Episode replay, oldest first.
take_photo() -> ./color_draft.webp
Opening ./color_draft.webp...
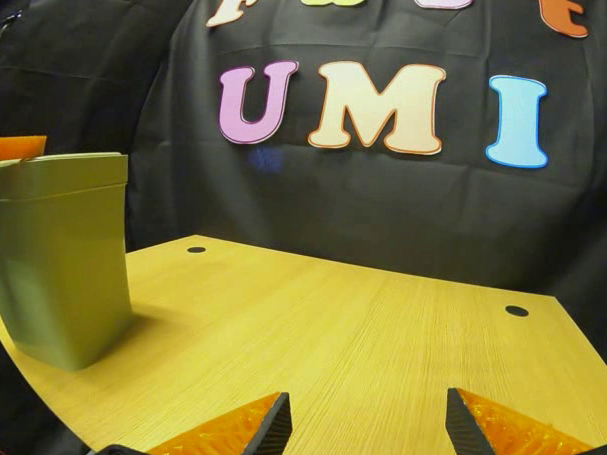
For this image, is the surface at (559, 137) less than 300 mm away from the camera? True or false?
false
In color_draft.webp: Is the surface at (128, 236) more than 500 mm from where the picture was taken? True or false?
true
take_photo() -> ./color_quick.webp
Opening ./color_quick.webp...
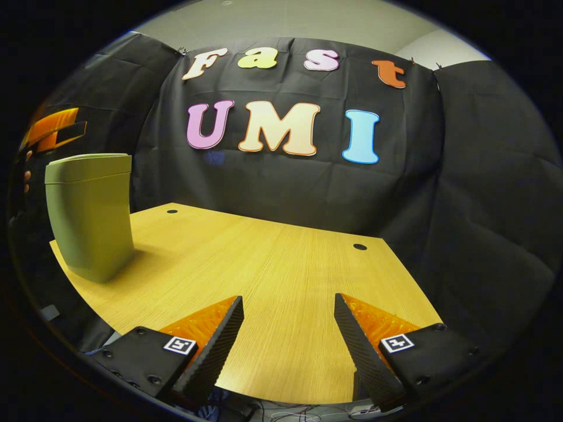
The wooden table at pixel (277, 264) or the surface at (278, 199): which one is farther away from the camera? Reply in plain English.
I think the surface at (278, 199).
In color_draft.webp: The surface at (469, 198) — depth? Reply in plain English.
761 mm.
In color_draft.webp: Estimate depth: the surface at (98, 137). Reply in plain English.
The surface at (98, 137) sits about 1049 mm away.
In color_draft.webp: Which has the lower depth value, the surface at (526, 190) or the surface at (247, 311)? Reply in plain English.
the surface at (247, 311)
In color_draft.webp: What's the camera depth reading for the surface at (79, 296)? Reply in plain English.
Close to 334 mm.
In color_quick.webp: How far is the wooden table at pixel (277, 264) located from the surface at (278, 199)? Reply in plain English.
Best guess: 457 mm.
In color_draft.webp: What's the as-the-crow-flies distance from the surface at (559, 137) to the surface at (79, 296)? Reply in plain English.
Roughly 1043 mm.
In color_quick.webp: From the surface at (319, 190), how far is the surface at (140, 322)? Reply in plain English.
823 mm
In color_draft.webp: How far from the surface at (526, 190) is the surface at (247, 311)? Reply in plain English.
Best guess: 728 mm.
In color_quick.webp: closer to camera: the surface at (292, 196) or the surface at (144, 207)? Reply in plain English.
The closer one is the surface at (292, 196).
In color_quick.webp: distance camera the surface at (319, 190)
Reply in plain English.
The surface at (319, 190) sits about 846 mm away.
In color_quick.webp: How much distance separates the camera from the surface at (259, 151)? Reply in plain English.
868 mm or so.
